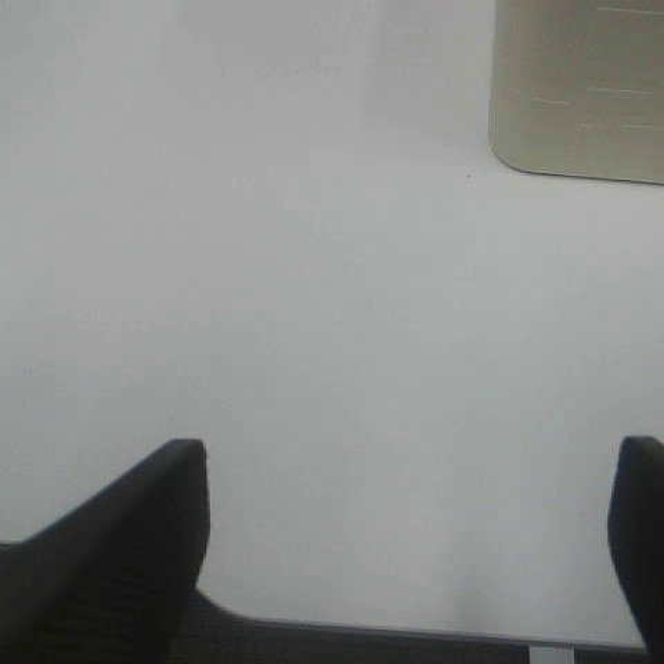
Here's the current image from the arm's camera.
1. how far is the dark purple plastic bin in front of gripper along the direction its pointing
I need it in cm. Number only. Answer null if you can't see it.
null
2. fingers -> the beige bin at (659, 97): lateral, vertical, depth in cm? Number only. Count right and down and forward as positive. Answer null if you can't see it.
+14.6, -4.3, +30.2
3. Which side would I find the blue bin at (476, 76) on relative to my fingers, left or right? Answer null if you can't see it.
null
